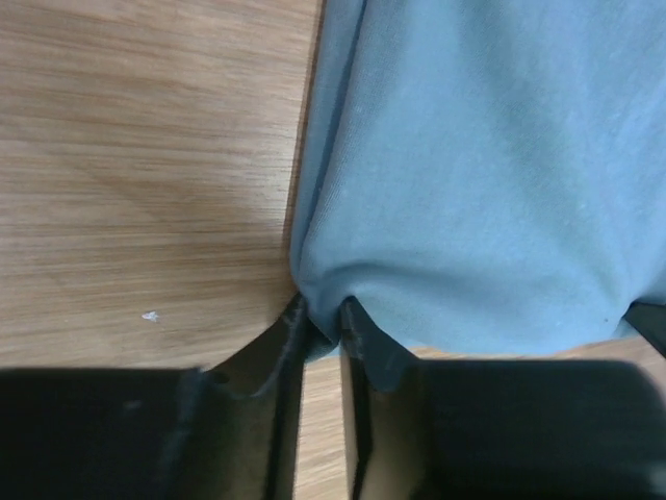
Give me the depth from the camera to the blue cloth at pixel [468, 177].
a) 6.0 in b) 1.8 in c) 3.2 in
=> a
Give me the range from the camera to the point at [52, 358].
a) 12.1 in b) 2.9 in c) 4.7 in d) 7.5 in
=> c
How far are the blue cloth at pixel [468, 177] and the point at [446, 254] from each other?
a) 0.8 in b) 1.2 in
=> b
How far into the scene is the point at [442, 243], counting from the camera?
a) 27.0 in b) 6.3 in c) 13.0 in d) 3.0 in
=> b
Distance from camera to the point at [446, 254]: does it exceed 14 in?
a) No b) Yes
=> a
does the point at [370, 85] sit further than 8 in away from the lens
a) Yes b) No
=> b
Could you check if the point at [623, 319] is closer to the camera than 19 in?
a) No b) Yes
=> b
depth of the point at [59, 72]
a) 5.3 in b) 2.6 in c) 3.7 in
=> c
